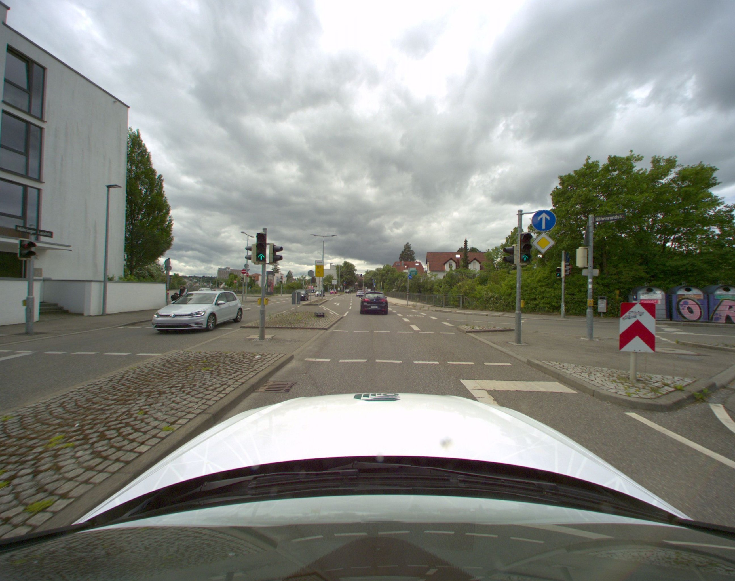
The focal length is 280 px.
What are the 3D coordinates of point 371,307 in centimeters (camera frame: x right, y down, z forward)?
(-7, 111, 1623)

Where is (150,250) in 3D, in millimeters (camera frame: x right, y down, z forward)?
(-14675, -2489, 18159)

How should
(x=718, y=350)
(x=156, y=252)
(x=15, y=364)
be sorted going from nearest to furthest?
1. (x=15, y=364)
2. (x=718, y=350)
3. (x=156, y=252)

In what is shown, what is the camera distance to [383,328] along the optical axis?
421 inches

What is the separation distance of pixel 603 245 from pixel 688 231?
10.9 ft

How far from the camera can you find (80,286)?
12921 mm

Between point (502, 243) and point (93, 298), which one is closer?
point (93, 298)

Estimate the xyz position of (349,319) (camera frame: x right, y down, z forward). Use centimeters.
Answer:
(-116, 152, 1394)

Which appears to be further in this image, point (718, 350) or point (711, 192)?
point (711, 192)

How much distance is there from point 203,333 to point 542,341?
35.0 feet

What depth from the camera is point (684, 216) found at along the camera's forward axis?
45.0ft

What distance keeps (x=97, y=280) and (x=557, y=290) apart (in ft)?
88.0

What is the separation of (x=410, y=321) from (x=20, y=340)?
12.9 metres

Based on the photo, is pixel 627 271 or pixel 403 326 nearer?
pixel 403 326

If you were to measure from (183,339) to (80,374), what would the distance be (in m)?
3.40

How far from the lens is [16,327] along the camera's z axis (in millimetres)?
9219

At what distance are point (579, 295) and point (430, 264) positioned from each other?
174ft

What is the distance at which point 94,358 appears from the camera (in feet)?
19.2

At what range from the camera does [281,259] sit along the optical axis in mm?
8269

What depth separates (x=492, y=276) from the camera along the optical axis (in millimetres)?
20918

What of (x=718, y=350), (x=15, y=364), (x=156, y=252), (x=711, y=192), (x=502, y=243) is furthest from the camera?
(x=502, y=243)

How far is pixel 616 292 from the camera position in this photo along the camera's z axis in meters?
15.0

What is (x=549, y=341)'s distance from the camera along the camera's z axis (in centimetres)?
796
